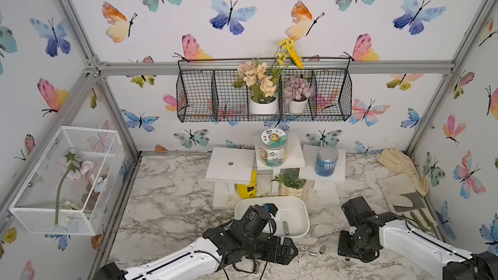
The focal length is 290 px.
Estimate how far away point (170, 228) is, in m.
1.010
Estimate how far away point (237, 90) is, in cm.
100.2
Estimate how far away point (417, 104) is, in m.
1.085
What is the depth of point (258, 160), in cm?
89.7
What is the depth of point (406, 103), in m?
1.079
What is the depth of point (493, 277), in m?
0.455
